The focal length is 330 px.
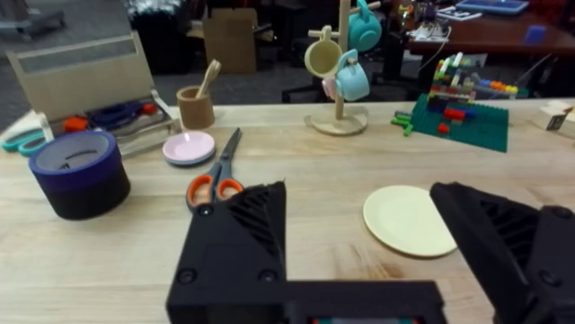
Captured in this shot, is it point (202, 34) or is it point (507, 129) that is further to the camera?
point (202, 34)

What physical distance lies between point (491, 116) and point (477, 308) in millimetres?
423

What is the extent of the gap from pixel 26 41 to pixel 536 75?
534.5 cm

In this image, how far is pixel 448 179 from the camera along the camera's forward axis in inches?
18.27

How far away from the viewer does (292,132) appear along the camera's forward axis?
0.575 meters

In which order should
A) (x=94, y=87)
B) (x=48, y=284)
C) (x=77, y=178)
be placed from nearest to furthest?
1. (x=48, y=284)
2. (x=77, y=178)
3. (x=94, y=87)

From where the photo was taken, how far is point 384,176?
47.1 cm

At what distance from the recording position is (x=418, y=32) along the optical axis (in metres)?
1.369

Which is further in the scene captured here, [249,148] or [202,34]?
[202,34]

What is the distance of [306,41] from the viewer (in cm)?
214.6

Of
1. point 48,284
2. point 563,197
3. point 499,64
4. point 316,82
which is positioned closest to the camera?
point 48,284

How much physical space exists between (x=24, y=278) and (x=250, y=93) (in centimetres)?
253.7

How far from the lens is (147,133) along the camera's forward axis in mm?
537

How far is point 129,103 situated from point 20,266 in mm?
310

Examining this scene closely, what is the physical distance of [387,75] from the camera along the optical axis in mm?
2815

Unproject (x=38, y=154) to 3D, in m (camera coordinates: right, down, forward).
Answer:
(-0.303, -0.013, 0.401)

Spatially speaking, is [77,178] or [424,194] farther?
[424,194]

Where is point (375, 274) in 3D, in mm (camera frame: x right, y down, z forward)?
(94, 114, 341)

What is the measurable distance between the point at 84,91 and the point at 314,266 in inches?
18.30

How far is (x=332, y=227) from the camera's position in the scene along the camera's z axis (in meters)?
0.395

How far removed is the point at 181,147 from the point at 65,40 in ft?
15.252

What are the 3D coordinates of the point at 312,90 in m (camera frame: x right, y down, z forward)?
(0.219, -0.598, 2.619)

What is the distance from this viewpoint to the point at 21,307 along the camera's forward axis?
0.317 metres
